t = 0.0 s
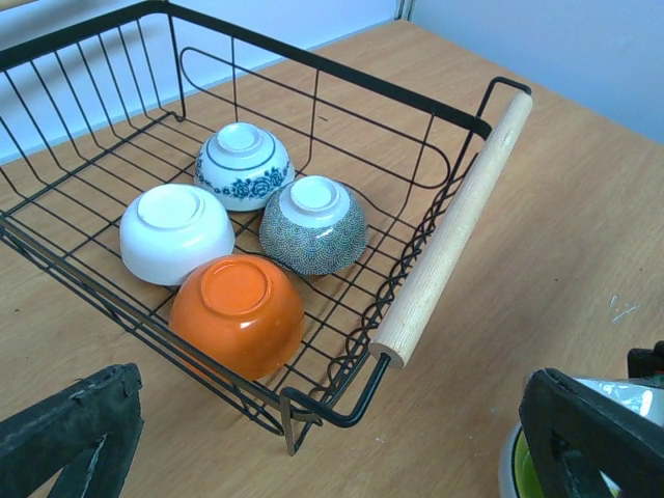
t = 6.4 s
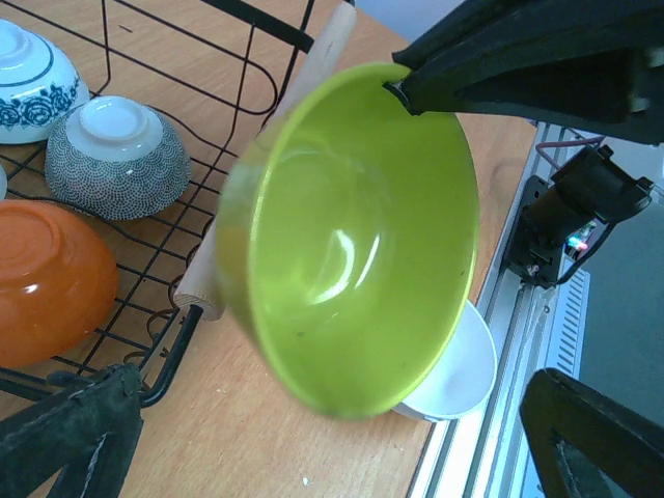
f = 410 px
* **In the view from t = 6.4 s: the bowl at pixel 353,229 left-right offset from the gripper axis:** 0.8 centimetres right
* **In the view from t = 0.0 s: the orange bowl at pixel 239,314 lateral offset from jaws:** 7.3 centimetres left
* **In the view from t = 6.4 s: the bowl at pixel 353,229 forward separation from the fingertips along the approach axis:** 9.1 centimetres
